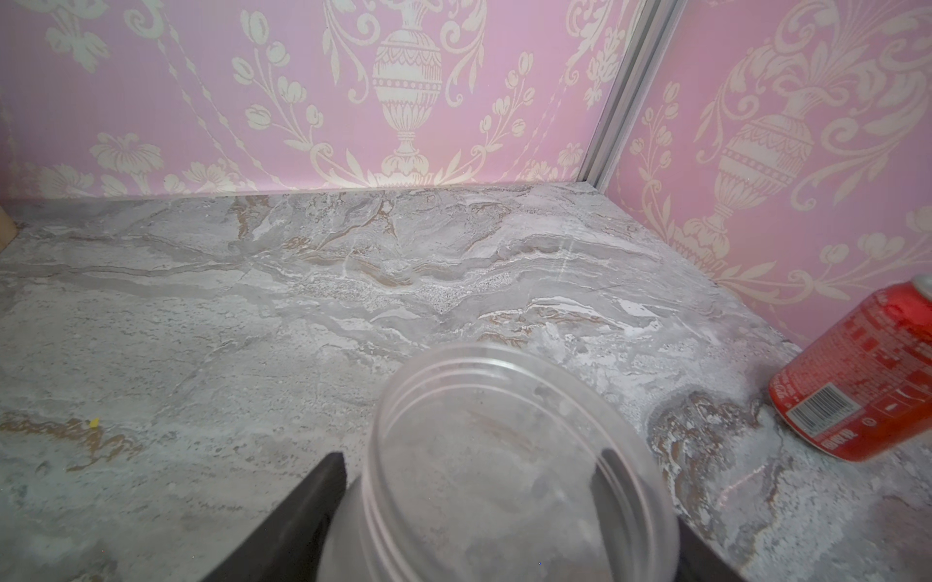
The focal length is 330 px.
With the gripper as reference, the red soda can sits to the right.
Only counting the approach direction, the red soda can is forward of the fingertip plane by 3.8 in.
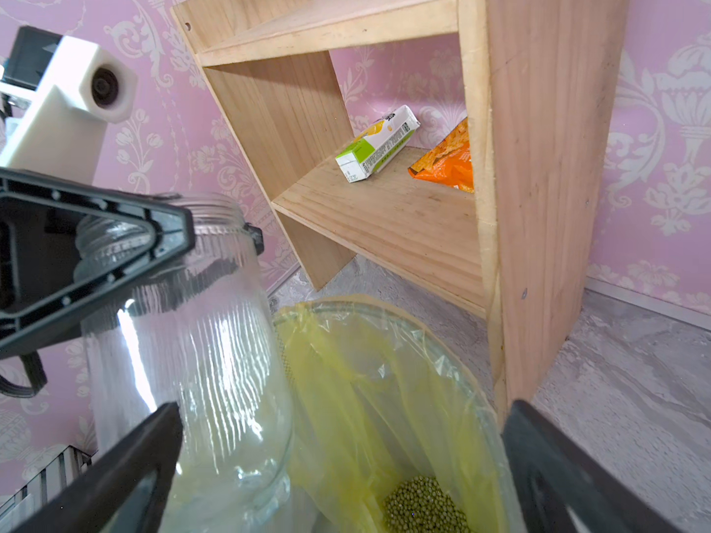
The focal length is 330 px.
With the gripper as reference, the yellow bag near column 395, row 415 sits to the right.
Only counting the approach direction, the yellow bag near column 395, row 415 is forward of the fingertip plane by 5.2 in.
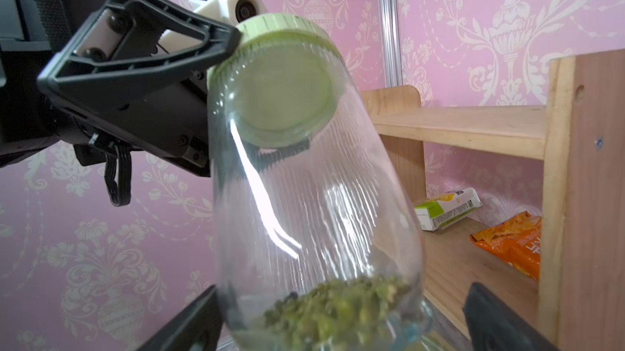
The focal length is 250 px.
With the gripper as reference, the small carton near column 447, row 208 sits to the right.
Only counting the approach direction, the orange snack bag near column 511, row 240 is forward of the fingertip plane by 8.1 in.
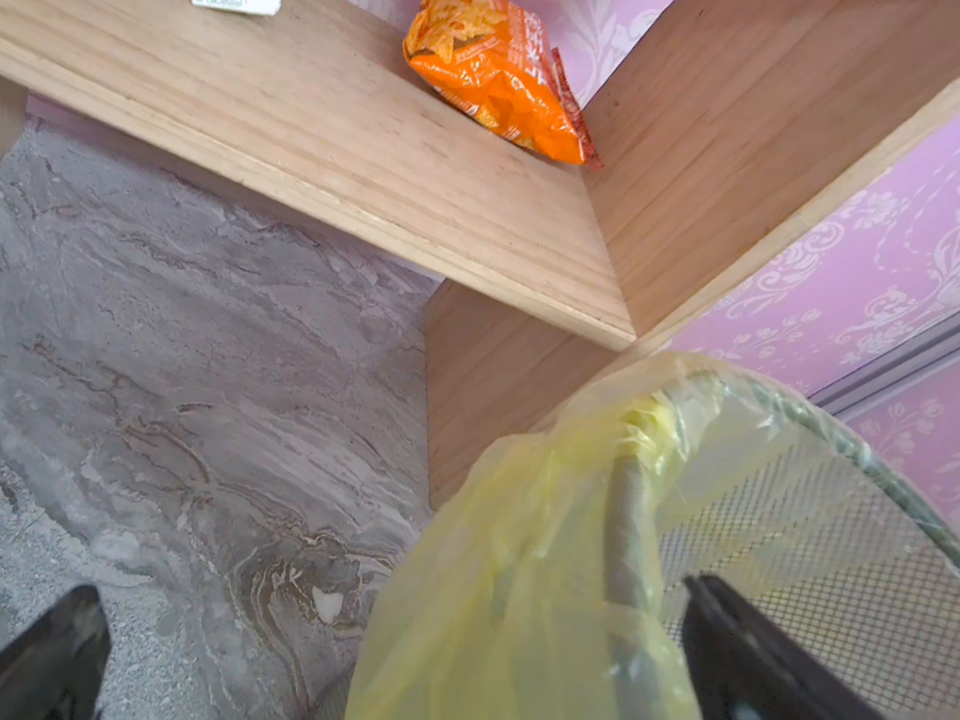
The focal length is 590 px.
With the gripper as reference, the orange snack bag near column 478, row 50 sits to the right.
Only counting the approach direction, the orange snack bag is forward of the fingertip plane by 11.8 in.
